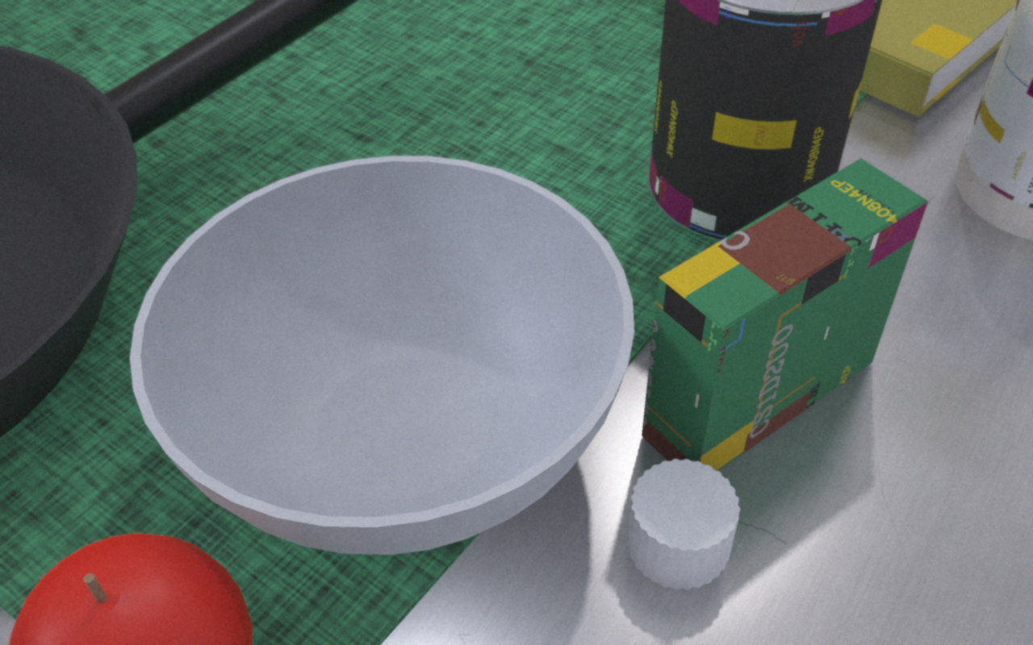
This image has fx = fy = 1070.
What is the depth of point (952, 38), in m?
0.479
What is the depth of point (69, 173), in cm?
44.2
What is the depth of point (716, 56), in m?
0.364
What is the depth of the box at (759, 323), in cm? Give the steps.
Real size ≈ 10.6 cm
Opposite edges: (645, 405), (926, 206)
Apparent size = √((926 - 645)² + (405 - 206)²) = 344 px
Distance = focal length × real size / apparent size = 1070 × 10.6 / 344 = 33.0 cm
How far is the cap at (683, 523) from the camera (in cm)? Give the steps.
Real size ≈ 3.9 cm
Opposite edges: (676, 589), (690, 460)
Apparent size = √((690 - 676)² + (589 - 460)²) = 130 px
Distance = focal length × real size / apparent size = 1070 × 3.9 / 130 = 32.1 cm
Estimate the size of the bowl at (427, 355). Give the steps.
Real size ≈ 14.4 cm
Opposite edges: (130, 355), (629, 355)
Apparent size = 629 - 130 = 499 px
